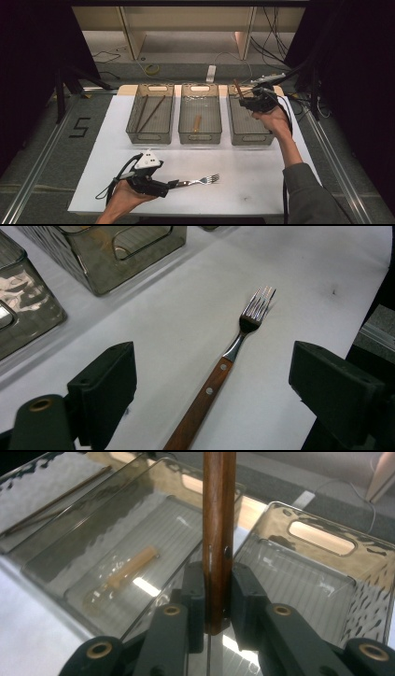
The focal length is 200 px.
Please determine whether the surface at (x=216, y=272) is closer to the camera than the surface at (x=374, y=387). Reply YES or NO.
NO.
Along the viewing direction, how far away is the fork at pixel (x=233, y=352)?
20.6cm or so.
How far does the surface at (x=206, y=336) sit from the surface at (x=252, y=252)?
My estimate is 16.5cm.
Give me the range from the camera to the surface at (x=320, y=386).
About 7.9cm from the camera.
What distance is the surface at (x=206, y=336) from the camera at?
It's roughly 21.6cm from the lens.
